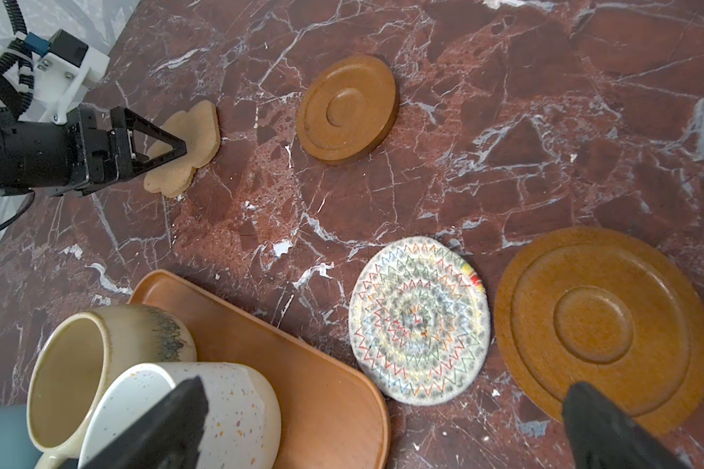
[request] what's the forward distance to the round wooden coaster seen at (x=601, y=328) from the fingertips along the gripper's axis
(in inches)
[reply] Looks like 3.6 in.
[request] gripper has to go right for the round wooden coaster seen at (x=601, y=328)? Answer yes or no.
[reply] yes
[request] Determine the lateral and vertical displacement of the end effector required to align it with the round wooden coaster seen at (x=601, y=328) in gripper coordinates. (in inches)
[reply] It's 5.2 in right and 3.0 in down.
